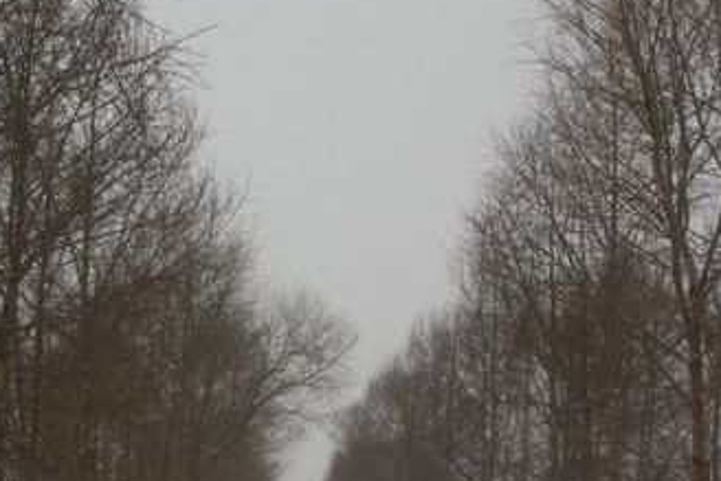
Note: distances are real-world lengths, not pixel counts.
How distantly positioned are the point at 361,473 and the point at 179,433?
38164mm

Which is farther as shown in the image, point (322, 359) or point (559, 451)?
point (322, 359)

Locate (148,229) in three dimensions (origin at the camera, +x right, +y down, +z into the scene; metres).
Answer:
(-4.33, -0.22, 22.38)

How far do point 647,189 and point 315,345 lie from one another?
67.8ft

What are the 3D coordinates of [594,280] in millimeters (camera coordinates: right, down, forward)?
(5064, 879, 24292)

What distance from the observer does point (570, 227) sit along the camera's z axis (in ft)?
76.8

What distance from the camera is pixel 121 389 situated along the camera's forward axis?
22.8 m

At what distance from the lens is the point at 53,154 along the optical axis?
15139mm

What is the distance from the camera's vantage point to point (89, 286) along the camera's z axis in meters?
23.3

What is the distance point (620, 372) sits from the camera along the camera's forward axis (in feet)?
74.9

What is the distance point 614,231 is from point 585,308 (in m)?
2.71

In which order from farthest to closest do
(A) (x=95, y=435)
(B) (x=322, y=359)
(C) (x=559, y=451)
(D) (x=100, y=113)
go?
(B) (x=322, y=359) → (C) (x=559, y=451) → (A) (x=95, y=435) → (D) (x=100, y=113)

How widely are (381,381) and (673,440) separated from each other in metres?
37.4

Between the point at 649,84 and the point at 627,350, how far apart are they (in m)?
7.73

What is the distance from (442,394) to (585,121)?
2681 centimetres

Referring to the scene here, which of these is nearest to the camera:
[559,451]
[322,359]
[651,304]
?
[651,304]

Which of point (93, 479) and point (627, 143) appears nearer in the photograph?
point (627, 143)

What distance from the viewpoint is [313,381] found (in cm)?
3545

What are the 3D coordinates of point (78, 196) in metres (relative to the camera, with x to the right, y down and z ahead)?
(-3.61, -0.56, 14.01)

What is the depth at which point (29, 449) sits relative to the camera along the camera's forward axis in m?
18.1

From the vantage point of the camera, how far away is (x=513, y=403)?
98.1ft

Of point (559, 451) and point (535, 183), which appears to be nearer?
point (535, 183)

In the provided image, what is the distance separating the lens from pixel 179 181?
24014 millimetres
